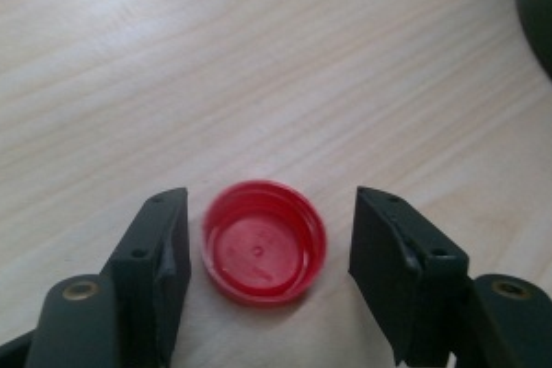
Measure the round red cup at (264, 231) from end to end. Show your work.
Real size ≈ 3.3 cm
Edges: (264, 181), (264, 304)
Apparent size = 304 − 181 = 123 px
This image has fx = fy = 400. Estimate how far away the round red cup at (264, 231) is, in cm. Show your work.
Distance from the camera = focal length × real size / apparent size = 400 × 3.3 / 123 = 10.7 cm
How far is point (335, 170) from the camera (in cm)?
12.8
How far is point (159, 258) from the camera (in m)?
0.073
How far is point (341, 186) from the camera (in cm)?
12.6
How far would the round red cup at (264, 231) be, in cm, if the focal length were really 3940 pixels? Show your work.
Distance from the camera = focal length × real size / apparent size = 3940 × 3.3 / 123 = 105.7 cm
